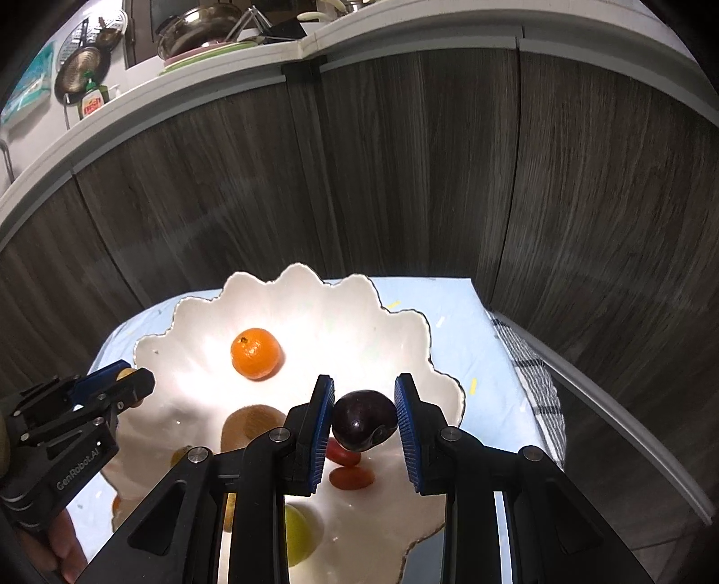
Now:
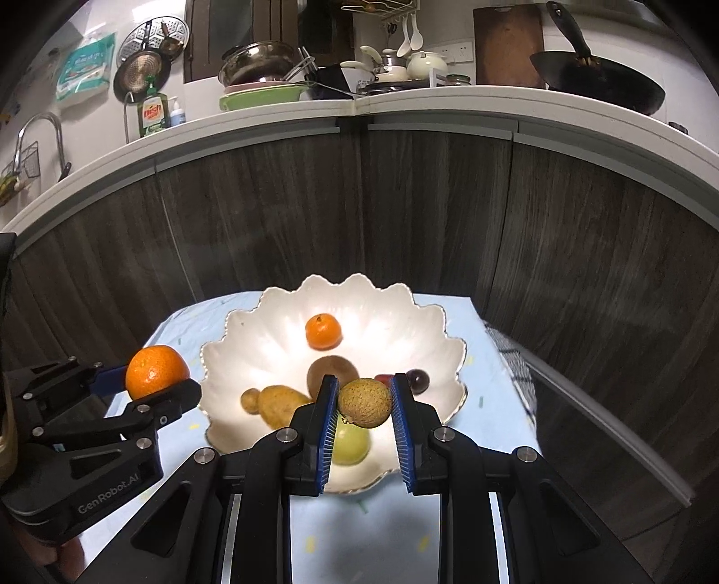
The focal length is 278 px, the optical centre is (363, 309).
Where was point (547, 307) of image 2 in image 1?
[581, 297]
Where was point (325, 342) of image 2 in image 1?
[258, 370]
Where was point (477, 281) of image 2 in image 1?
[479, 258]
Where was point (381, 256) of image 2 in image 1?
[354, 226]
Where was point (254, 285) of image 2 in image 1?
[206, 281]
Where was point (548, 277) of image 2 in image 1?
[584, 254]
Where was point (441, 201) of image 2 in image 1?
[420, 147]
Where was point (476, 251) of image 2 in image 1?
[476, 214]
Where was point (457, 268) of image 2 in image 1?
[451, 239]
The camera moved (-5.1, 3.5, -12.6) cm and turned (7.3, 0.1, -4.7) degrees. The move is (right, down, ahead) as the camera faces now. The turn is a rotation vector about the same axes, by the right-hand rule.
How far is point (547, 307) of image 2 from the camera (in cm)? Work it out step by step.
In image 1: (581, 297)
Lens distortion: too large to triangulate
Depth by eye ≈ 33.6 cm
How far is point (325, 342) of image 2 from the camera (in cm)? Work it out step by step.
In image 1: (258, 370)
Lens distortion: too large to triangulate
Depth by eye ≈ 34.3 cm
